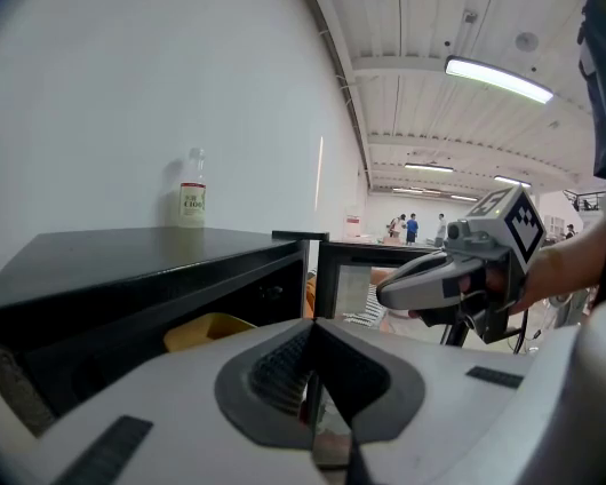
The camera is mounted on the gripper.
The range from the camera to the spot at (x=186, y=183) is 36 centimeters.
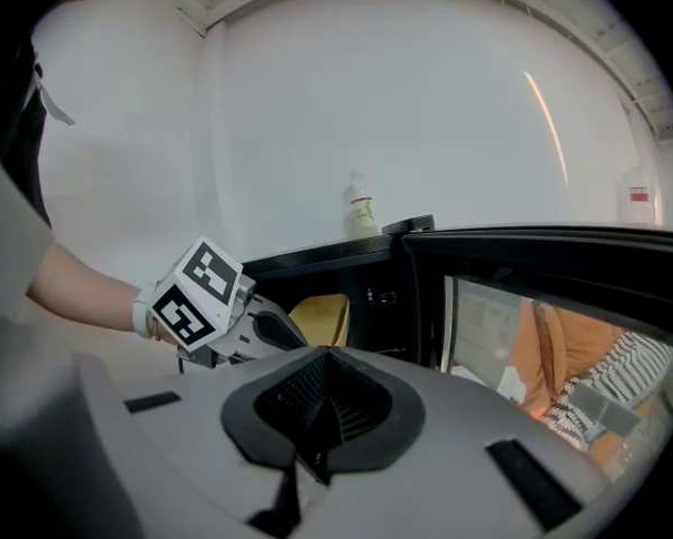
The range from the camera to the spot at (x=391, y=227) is 21 centimeters.
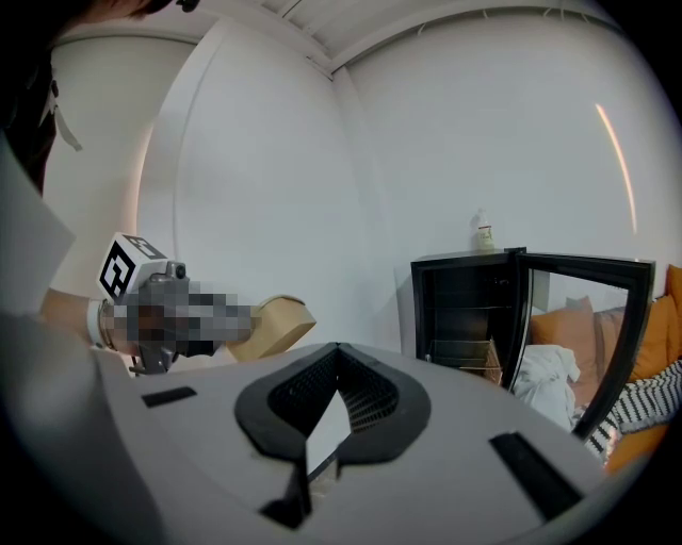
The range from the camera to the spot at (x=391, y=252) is 93 centimeters.
